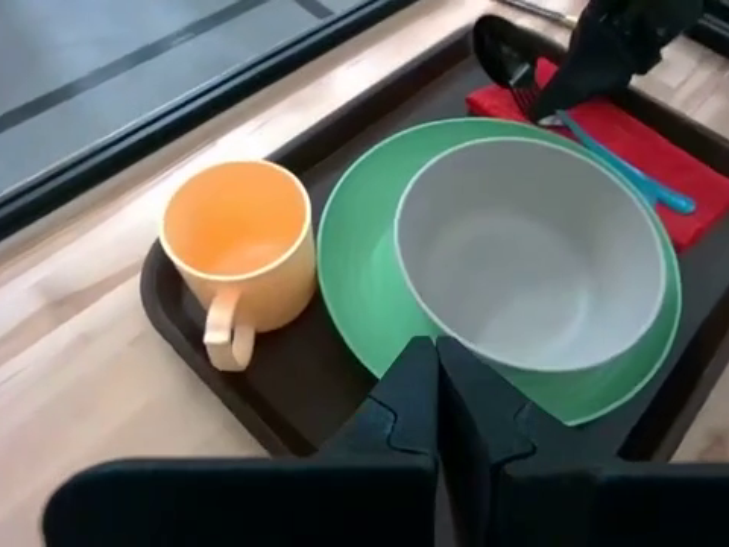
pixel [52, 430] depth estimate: 32.0 cm
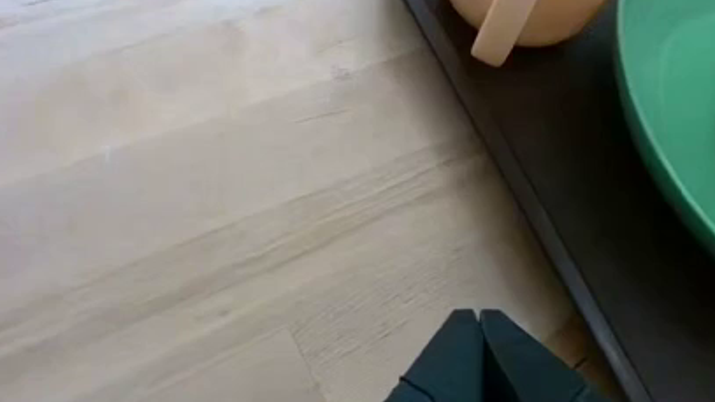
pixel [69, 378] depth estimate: 19.7 cm
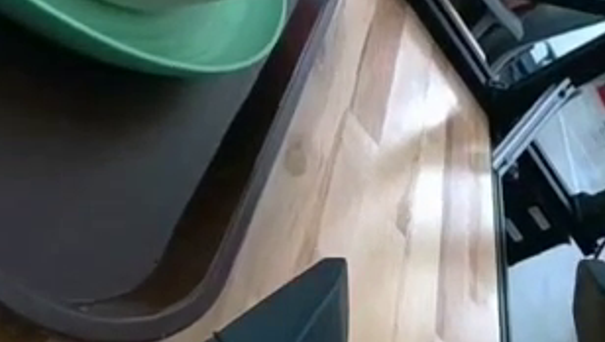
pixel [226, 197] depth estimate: 30.7 cm
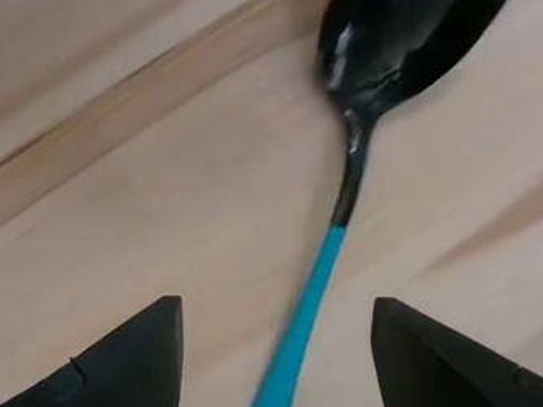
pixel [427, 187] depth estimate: 16.4 cm
